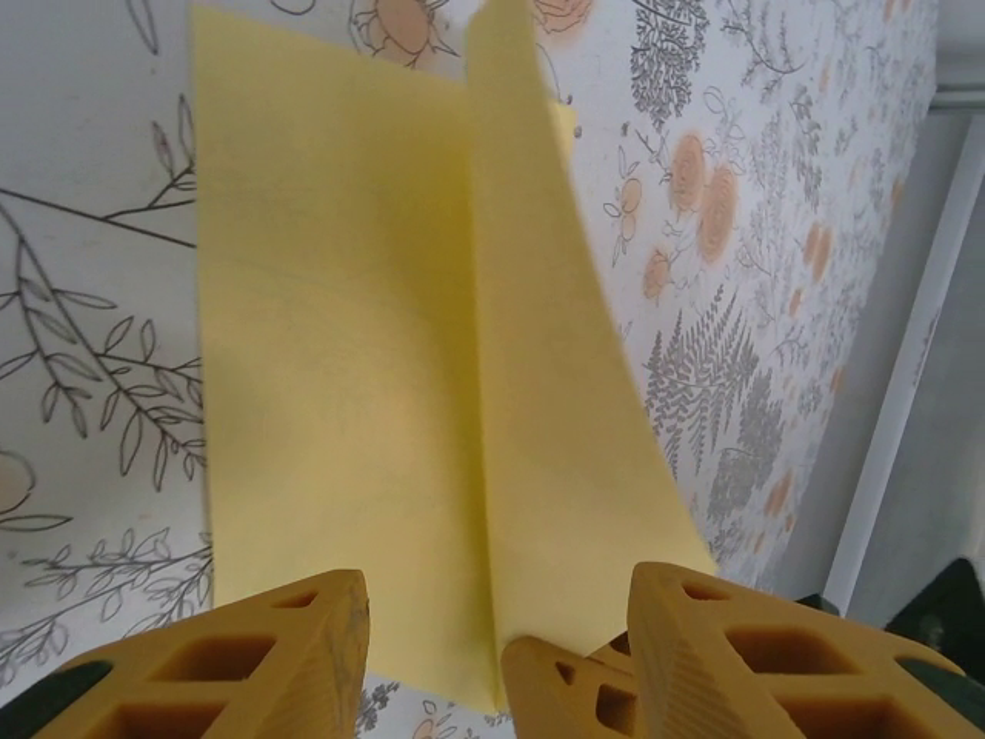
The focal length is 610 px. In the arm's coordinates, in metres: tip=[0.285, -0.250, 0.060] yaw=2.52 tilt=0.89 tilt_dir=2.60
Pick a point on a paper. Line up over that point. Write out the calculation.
Paper: at (388, 391)
Spot straight below the gripper: (305, 485)
Offset right in the picture ~ 0.024 m
Offset up in the picture ~ 0.013 m
Picture right, in the arm's axes = (cos(yaw), sin(yaw)) = (cos(2.52), sin(2.52)) = (-0.813, 0.582)
Picture up, in the arm's axes = (-sin(yaw), cos(yaw)) = (-0.582, -0.813)
Move = offset right * picture right + offset up * picture up = 0.024 * (-0.813, 0.582) + 0.013 * (-0.582, -0.813) = (-0.027, 0.003) m
Target = tip + move = (0.285, -0.250) + (-0.027, 0.003) = (0.258, -0.247) m
Length of the move = sqrt((-0.027)**2 + 0.003**2) = 0.027 m
Lined up before the move (within 0.02 m)? 0.027 >= 0.02, so no
